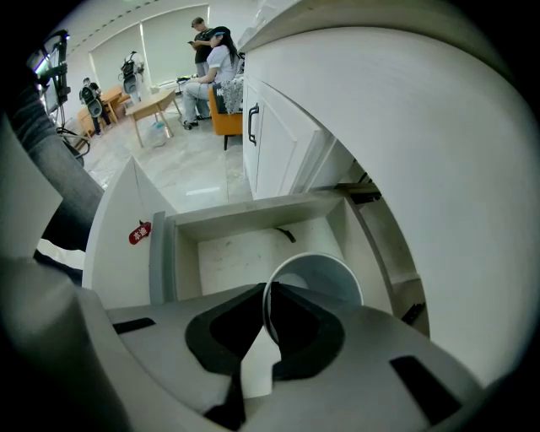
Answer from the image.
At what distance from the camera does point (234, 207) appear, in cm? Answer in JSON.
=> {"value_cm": 13.4}
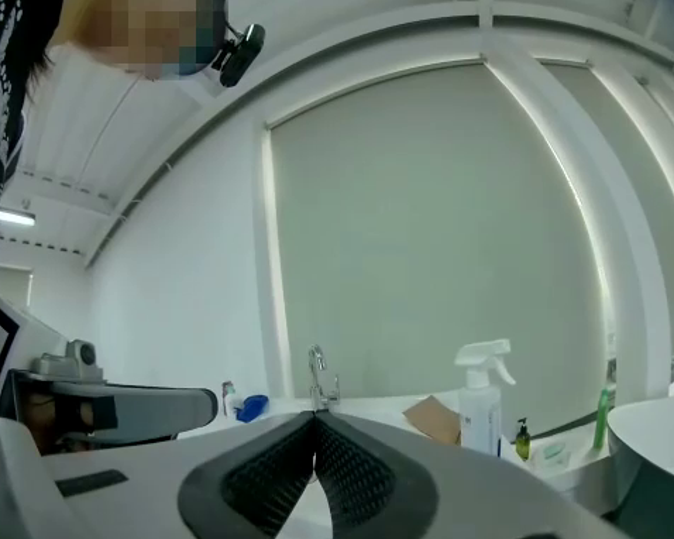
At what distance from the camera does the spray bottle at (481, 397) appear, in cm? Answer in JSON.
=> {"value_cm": 21.8}
